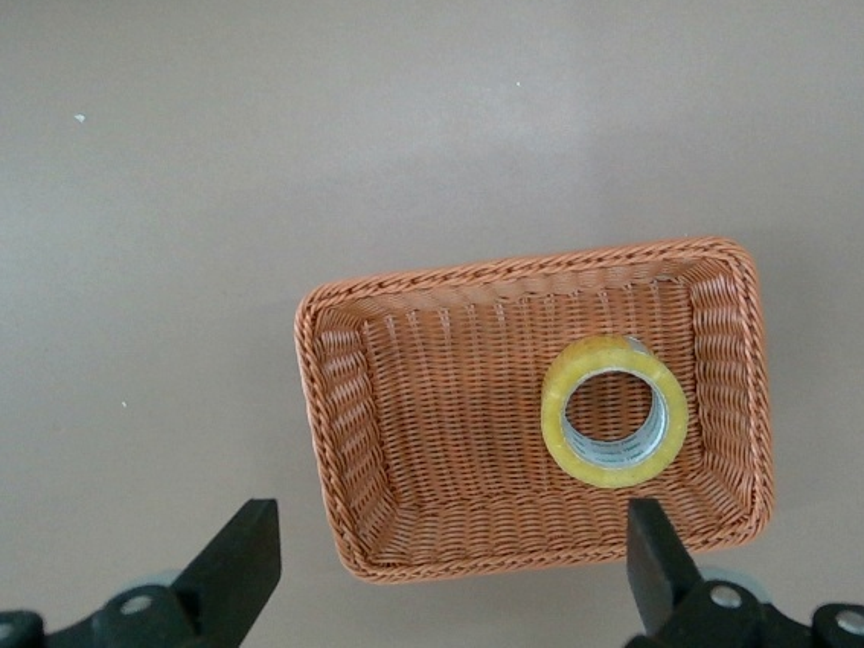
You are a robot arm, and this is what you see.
Question: Determine how far the end effector tips are from the basket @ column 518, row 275. No need to be exact.
Answer: The gap is 278 mm.

Question: Determine how far the end effector tips are from the tape. No need to be exact.
Answer: The gap is 361 mm.

